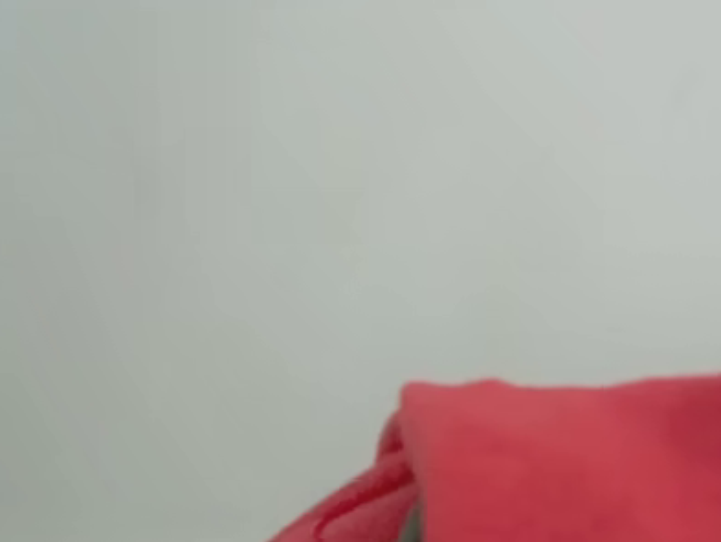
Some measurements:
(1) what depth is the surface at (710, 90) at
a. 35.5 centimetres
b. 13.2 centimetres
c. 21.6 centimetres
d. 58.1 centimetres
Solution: d
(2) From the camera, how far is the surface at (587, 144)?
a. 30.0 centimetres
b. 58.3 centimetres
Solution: b
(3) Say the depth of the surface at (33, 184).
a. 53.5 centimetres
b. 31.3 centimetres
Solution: a
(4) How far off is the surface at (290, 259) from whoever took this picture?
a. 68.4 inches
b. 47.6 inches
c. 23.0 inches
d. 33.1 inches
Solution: c
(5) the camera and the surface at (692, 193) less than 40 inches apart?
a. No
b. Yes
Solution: b
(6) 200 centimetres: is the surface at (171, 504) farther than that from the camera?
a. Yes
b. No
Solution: b
